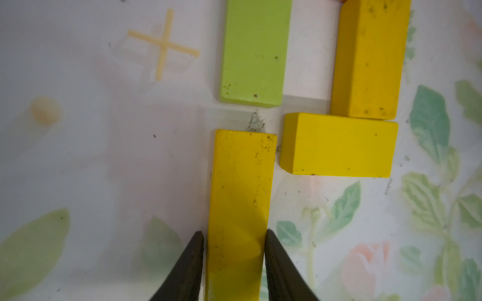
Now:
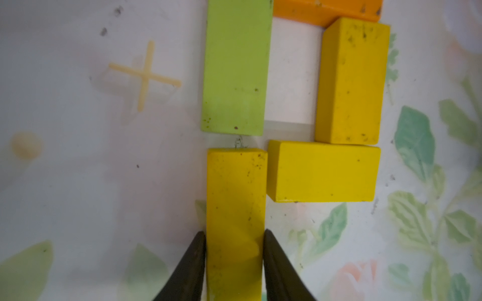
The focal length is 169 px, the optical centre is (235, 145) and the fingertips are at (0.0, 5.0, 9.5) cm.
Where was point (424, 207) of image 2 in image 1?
[437, 189]
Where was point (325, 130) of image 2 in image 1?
[343, 103]
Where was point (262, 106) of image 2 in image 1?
[282, 75]
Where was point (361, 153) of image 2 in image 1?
[378, 127]
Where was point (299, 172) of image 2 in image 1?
[316, 144]
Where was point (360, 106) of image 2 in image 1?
[379, 79]
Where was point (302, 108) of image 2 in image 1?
[318, 83]
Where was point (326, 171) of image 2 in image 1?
[344, 144]
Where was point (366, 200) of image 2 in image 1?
[382, 176]
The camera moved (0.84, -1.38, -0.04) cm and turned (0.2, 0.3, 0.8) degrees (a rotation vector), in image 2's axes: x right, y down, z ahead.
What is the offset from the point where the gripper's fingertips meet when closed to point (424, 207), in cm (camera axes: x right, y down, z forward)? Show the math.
Same point in image 1: (437, 189)
Lens distortion: small
Corrected for the turn = (437, 189) rotated by (-0.2, -0.3, -0.8) degrees = (436, 187)
Shift in y = 187 - 207 = -20 px
Pixels from centre = 187 - 145 = 42 px
Depth = (focal length * move down - pixels from centre * move ahead) / shift = (169 * (-1.38) - 42 * (-0.04)) / (-20) = (-233.22 - (-1.68)) / (-20) = -231.54 / (-20) = 11.6 cm
Right of the camera ~ 13.0 cm
Down from the camera ~ 4.0 cm
From the fingertips = (right, down, depth) - fingertips = (13.0, 4.0, 11.6) - (0.0, 5.0, 9.5) = (13.0, -1.0, 2.1) cm
Between the fingers? no
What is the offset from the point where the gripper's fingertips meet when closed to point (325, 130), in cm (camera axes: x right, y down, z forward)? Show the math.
Same point in image 1: (343, 103)
Lens distortion: small, but non-square pixels can throw off triangulation
Depth ~ 9.2 cm
Right of the camera = (x - centre x) * depth / focal length = (325 - 235) * 9.2 / 169 = 4.9 cm
Down from the camera = (y - centre y) * depth / focal length = (130 - 145) * 9.2 / 169 = -0.8 cm
From the fingertips = (right, down, depth) - fingertips = (4.9, -0.8, 9.2) - (0.0, 5.0, 9.5) = (4.9, -5.8, -0.3) cm
Between the fingers? no
